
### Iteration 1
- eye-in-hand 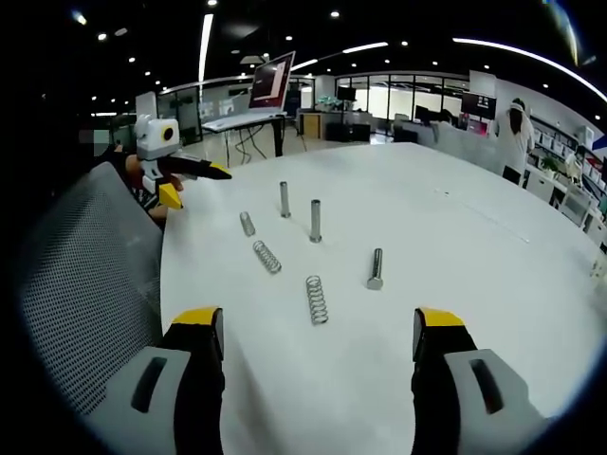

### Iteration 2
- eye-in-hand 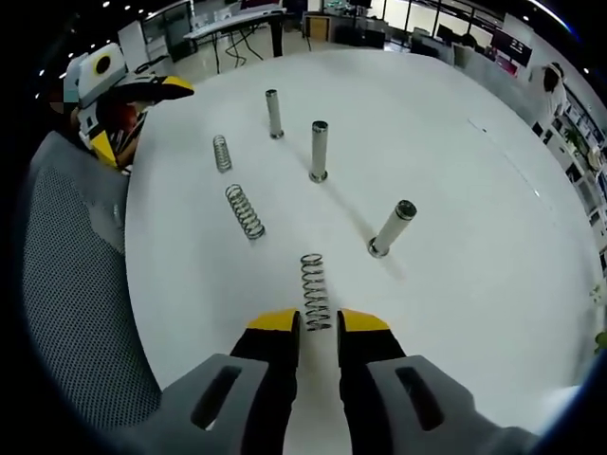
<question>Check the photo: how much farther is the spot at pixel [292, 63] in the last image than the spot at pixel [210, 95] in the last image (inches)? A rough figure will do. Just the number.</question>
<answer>3</answer>
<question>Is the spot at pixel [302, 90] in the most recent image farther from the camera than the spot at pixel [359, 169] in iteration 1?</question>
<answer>No.</answer>

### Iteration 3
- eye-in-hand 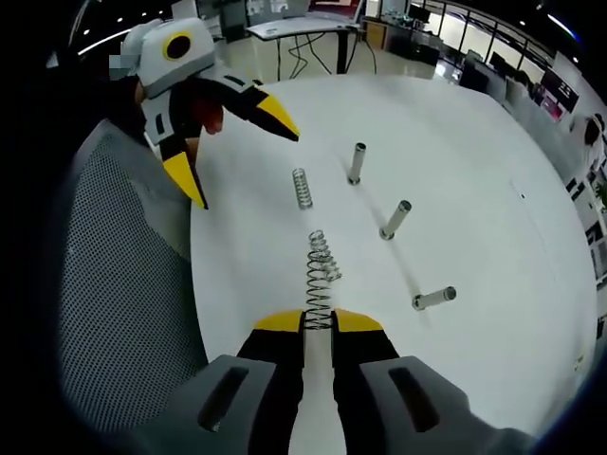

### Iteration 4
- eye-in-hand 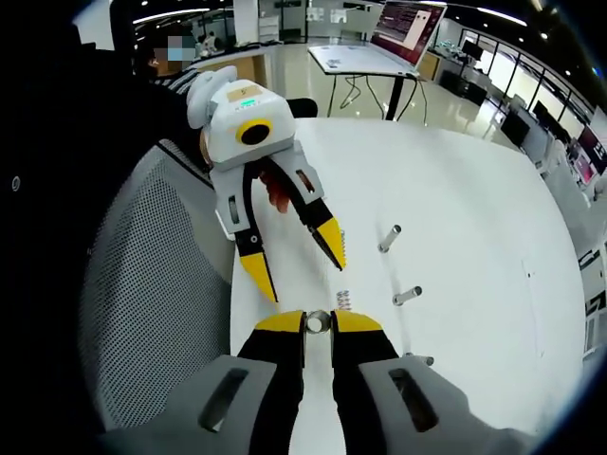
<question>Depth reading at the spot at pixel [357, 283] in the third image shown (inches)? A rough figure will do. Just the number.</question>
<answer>7</answer>
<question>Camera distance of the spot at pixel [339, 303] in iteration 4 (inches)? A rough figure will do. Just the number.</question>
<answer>9</answer>

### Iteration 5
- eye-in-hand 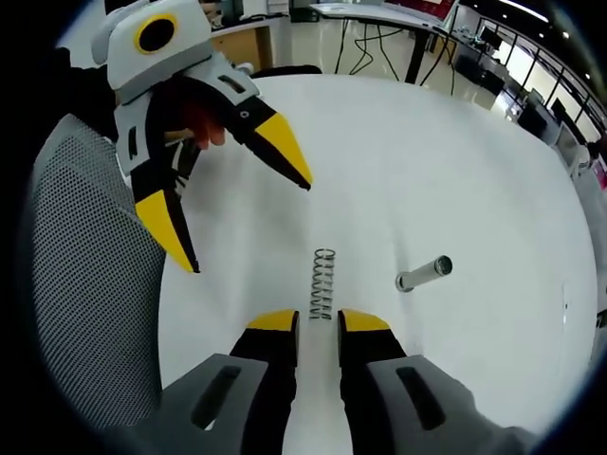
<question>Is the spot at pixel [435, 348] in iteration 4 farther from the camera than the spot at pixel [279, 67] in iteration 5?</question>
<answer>No.</answer>

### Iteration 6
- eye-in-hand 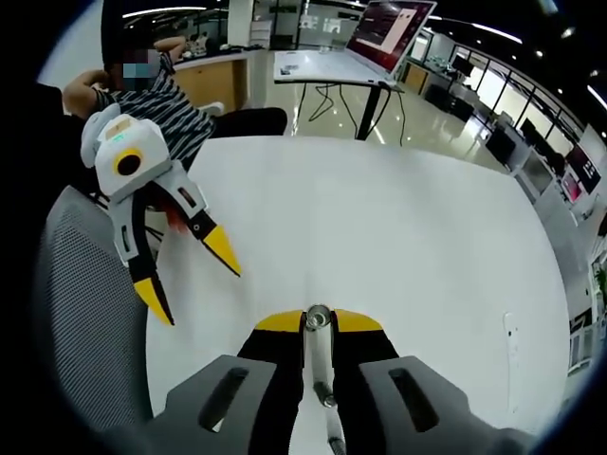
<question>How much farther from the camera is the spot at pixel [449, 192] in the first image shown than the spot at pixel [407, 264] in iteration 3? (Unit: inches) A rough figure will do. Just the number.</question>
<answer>9</answer>
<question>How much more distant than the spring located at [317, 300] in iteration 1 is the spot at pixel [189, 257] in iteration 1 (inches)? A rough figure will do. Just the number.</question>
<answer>2</answer>
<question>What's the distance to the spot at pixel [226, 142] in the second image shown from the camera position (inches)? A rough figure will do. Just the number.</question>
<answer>8</answer>
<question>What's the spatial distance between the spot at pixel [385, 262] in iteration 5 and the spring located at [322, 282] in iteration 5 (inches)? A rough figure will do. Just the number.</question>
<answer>2</answer>
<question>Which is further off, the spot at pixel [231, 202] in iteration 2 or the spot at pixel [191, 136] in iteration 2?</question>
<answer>spot at pixel [191, 136] in iteration 2</answer>
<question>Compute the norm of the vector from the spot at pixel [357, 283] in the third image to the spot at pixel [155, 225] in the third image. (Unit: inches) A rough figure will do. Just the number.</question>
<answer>10</answer>
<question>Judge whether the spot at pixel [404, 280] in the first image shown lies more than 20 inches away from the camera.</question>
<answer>No.</answer>
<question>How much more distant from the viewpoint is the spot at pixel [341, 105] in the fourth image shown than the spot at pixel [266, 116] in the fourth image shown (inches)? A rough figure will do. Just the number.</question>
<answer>73</answer>
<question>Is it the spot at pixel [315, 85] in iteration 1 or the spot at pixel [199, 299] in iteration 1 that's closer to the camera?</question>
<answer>spot at pixel [199, 299] in iteration 1</answer>
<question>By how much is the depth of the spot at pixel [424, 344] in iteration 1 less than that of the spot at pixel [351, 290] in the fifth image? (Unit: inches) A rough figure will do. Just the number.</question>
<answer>3</answer>
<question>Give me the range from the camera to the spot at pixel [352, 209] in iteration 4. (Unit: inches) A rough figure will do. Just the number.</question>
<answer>13</answer>
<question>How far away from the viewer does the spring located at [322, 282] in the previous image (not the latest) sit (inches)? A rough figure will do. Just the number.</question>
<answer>6</answer>
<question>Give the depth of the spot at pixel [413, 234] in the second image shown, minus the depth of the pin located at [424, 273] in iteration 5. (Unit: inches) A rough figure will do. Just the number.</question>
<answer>2</answer>
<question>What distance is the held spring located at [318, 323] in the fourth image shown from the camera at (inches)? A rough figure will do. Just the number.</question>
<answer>5</answer>
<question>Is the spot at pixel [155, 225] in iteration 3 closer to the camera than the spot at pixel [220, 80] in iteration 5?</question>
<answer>No.</answer>
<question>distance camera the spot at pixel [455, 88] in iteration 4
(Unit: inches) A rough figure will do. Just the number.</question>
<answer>102</answer>
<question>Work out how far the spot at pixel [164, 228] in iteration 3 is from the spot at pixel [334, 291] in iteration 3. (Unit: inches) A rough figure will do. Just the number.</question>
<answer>9</answer>
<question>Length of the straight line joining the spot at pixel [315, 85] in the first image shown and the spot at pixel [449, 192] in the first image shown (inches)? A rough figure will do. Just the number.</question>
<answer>245</answer>
